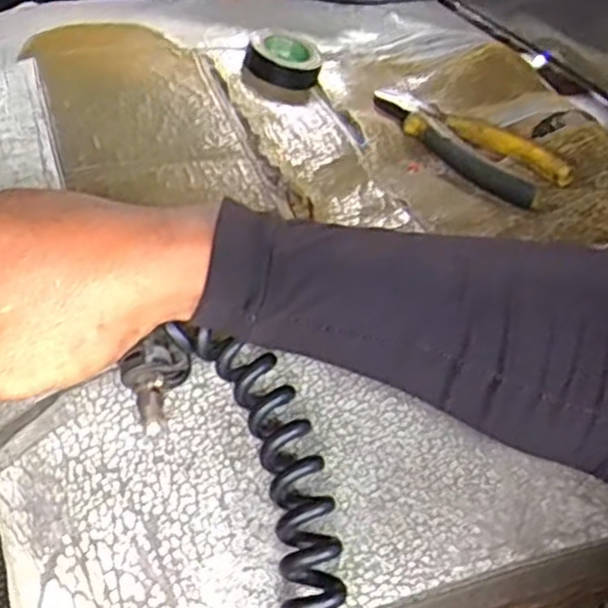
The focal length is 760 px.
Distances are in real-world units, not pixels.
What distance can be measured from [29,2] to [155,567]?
0.499 metres

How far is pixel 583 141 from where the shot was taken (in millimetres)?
509

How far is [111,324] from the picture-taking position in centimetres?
26.1

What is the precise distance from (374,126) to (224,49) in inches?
4.79

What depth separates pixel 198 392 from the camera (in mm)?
314

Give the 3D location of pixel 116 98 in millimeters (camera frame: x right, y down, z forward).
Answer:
(-115, -126, 457)

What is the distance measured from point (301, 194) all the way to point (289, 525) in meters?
0.199

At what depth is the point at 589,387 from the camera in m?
0.275

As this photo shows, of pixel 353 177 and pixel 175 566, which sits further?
pixel 353 177

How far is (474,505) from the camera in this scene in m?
0.302

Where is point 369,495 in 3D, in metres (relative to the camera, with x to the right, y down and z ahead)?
(0.025, 0.073, 0.293)

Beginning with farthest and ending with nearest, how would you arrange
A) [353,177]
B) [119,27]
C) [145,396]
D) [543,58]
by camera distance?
[543,58] > [119,27] > [353,177] > [145,396]

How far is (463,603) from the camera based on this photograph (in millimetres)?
292

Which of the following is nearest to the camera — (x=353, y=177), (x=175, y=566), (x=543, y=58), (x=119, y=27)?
(x=175, y=566)

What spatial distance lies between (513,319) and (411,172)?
0.729 ft

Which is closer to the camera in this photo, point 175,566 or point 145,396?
point 175,566

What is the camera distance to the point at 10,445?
317 mm

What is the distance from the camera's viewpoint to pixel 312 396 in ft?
1.034

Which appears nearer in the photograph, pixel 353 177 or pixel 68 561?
pixel 68 561

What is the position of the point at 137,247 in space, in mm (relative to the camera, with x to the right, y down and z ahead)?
(-57, -20, 260)

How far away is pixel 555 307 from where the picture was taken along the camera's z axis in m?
0.277

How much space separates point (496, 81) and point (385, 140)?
0.134 metres

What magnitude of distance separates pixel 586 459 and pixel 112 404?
19.0cm
